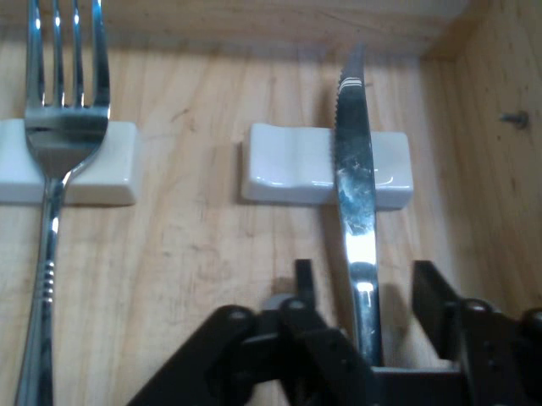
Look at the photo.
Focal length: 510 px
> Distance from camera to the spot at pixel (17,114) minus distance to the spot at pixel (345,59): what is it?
around -1.6 in
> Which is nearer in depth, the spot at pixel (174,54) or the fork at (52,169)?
the fork at (52,169)
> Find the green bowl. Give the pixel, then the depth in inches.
not in the image
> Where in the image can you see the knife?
(356,195)
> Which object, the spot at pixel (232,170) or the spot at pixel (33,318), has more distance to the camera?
the spot at pixel (232,170)
